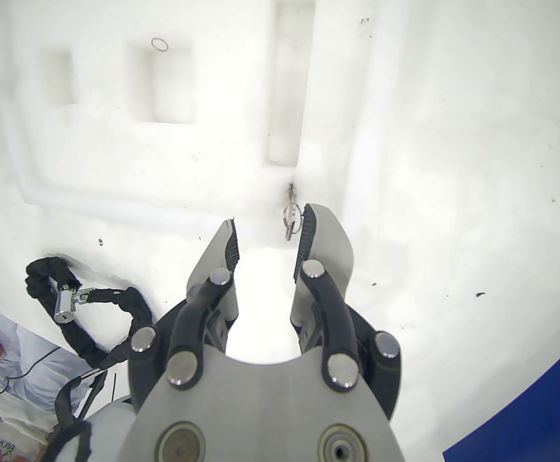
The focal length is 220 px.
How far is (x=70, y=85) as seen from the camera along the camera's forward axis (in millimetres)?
139

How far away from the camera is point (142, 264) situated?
9.59 inches

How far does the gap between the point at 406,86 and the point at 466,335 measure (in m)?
0.243

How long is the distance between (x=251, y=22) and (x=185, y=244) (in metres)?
0.193

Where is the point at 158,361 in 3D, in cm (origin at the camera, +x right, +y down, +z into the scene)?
(-3.8, 4.1, 6.5)

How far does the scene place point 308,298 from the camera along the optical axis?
0.264 feet

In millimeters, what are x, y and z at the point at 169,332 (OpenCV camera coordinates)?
(-39, 35, 74)

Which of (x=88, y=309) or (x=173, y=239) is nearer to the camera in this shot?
(x=173, y=239)

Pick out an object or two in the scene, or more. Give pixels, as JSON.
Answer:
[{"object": "key", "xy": [293, 220]}]

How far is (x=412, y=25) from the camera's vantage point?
12.0 cm

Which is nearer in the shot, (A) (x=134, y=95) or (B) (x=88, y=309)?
(A) (x=134, y=95)

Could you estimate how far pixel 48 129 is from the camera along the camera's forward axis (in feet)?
0.504

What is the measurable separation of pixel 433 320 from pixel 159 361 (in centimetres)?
24.5

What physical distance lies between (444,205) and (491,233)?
49 mm

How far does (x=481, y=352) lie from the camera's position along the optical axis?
219 millimetres

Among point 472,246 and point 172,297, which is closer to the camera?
point 472,246

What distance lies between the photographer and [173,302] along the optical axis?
0.262 meters

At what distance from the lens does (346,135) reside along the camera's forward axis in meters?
0.126
